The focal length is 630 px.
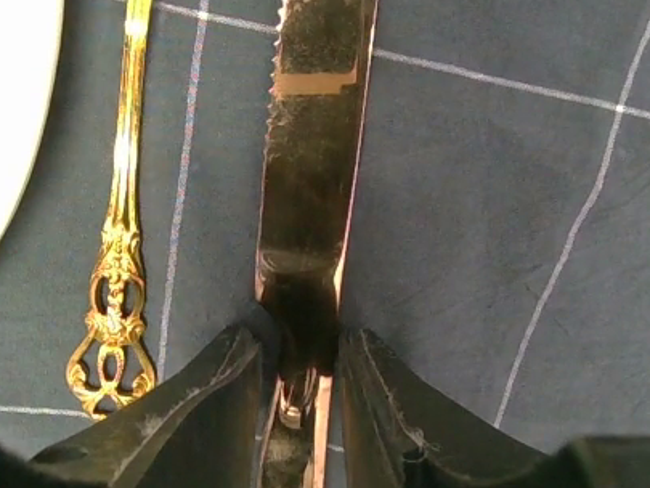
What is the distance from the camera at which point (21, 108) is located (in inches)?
4.65

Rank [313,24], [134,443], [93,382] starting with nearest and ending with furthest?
[134,443] → [313,24] → [93,382]

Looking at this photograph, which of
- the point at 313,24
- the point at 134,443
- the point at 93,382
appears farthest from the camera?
the point at 93,382

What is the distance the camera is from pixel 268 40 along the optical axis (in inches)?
4.92

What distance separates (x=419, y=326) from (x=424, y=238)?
0.022 metres

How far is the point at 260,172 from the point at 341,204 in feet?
0.060

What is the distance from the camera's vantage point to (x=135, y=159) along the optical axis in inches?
5.16

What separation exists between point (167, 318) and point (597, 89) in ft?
0.348

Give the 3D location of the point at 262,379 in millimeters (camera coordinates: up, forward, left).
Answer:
(-33, 150, 15)

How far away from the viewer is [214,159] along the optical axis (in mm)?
133

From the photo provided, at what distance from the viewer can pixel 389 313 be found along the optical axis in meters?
0.148

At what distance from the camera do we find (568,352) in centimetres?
15.5

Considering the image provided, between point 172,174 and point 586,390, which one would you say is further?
point 586,390

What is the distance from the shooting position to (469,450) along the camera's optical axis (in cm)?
7.5

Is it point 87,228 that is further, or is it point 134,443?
point 87,228

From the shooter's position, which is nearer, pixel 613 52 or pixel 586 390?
pixel 613 52

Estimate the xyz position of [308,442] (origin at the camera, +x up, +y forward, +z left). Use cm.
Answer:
(-4.9, 15.4, 0.4)

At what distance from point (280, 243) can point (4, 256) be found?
61 mm

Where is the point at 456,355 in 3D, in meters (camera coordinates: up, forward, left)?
(-0.027, 0.153, -0.032)

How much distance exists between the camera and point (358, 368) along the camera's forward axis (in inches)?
4.36

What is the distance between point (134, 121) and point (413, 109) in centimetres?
5.7

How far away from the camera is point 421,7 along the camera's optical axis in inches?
4.91
